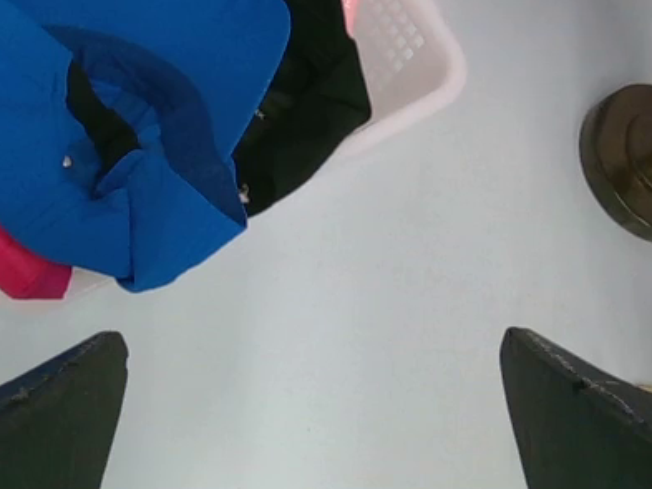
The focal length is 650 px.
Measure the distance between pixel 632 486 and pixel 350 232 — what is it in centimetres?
42.4

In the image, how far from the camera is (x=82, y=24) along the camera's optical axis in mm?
399

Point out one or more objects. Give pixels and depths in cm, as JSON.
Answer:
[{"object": "basket", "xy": [422, 47], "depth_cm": 46.9}]

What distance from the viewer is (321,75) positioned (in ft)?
1.40

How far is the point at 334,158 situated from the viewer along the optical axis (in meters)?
0.41

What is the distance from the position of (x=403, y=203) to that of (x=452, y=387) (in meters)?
0.15

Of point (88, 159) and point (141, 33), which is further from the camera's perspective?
point (141, 33)

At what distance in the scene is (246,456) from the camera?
0.43 metres

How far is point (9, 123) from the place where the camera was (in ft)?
0.98

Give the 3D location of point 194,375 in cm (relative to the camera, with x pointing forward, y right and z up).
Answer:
(44.2, -9.0, -9.0)

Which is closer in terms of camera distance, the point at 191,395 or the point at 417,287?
the point at 191,395

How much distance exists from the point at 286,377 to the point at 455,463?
0.467 feet

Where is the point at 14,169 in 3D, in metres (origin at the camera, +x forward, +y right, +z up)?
(0.291, -0.141, 0.034)

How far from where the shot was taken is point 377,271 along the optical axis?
0.50 meters

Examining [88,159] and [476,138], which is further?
[476,138]

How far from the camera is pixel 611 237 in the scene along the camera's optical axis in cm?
57.7

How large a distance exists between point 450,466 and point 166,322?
232mm

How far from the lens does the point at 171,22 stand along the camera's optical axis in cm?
41.7
